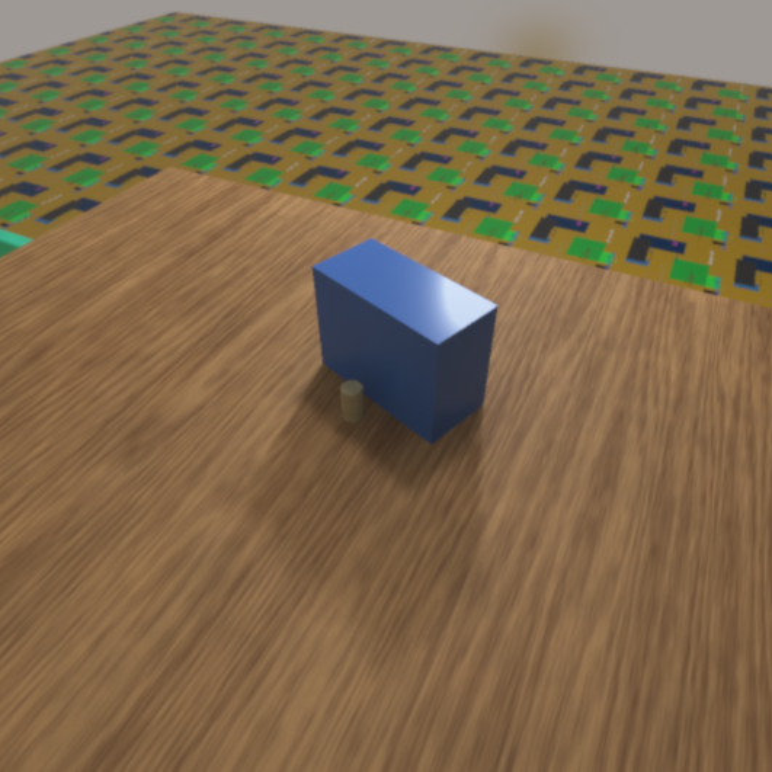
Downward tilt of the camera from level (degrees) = 43
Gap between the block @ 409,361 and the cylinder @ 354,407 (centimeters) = 1.4
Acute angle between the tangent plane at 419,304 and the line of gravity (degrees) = 90
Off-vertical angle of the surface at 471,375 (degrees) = 0
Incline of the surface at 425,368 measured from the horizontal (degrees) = 90
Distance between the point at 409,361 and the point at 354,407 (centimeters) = 6.9
